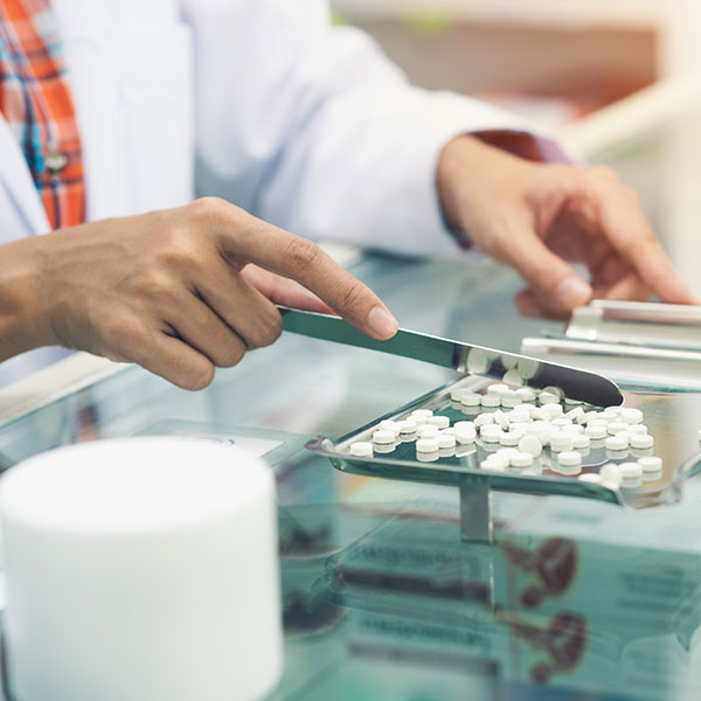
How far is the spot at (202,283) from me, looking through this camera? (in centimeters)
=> In camera coordinates, the spot at (202,283) has a depth of 73.6 cm.
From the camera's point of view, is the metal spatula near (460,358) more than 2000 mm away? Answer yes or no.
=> no
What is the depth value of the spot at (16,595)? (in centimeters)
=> The estimated depth of the spot at (16,595) from the camera is 53.4 cm.
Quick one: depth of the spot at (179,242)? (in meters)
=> Measured from the camera, the spot at (179,242) is 0.733 m away.
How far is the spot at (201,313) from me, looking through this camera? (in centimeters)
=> From the lens, the spot at (201,313) is about 74.6 cm away.
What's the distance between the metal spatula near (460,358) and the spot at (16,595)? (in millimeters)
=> Straight-line distance, the metal spatula near (460,358) to the spot at (16,595): 268 mm.
